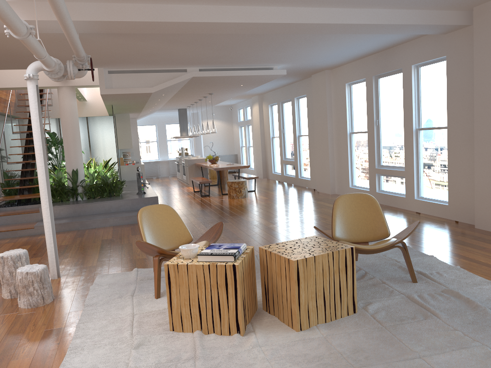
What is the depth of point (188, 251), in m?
3.131
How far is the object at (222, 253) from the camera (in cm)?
315.7
